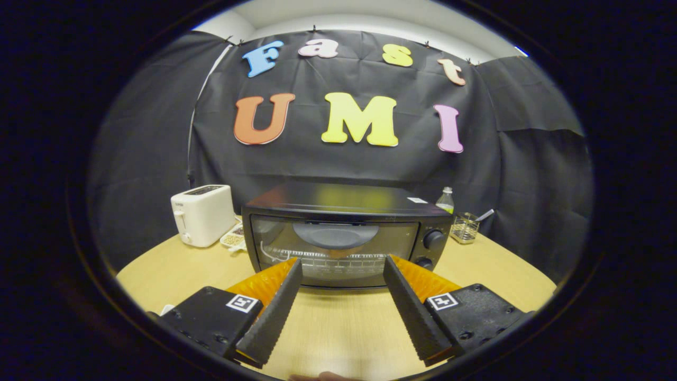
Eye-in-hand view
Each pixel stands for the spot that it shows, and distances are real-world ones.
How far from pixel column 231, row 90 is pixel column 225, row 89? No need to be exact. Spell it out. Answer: Sixty-four millimetres.
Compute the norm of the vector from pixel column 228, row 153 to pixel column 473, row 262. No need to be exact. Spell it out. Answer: One thousand one hundred eleven millimetres.
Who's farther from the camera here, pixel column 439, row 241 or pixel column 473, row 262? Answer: Pixel column 473, row 262.
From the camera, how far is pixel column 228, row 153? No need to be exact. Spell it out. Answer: Seven hundred three millimetres.
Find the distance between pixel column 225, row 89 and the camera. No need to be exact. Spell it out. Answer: Six hundred twenty-nine millimetres.
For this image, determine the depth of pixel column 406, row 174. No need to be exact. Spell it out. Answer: Seven hundred eighty millimetres.
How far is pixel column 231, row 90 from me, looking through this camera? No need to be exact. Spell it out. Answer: Six hundred thirty-nine millimetres.
